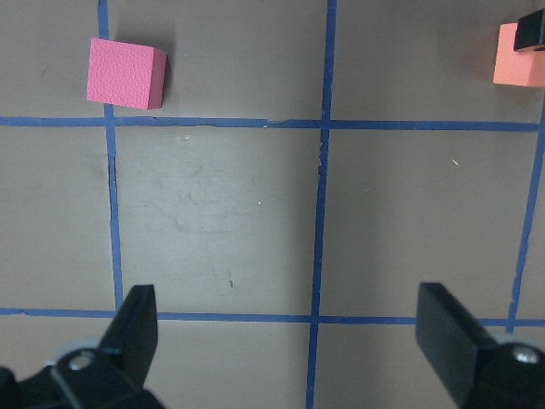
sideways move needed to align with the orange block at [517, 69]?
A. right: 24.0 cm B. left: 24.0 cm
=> A
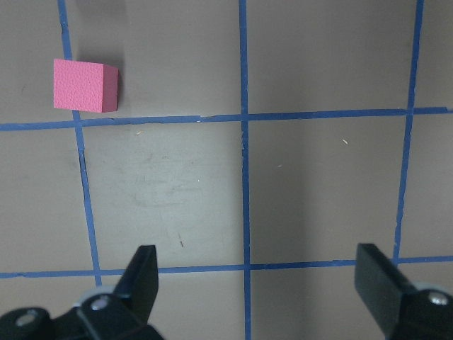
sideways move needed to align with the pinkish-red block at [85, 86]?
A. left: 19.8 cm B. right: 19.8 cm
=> A
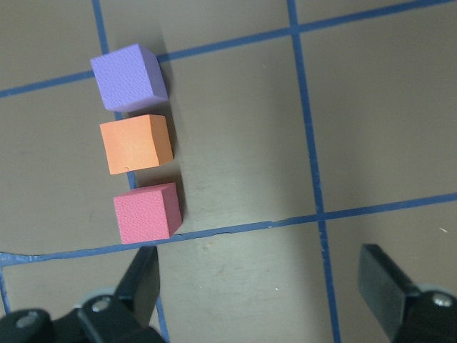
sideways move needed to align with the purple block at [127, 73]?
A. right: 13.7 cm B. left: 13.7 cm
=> B
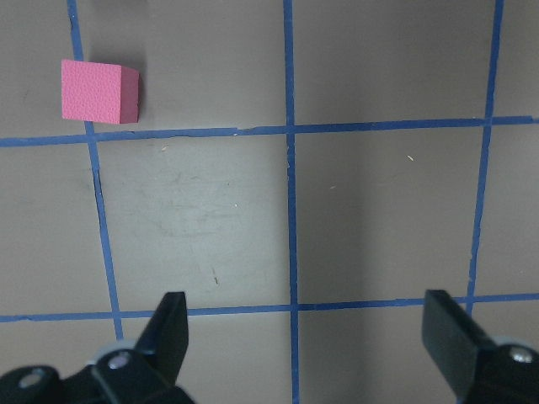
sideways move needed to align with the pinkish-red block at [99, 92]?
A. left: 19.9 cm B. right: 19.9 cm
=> A
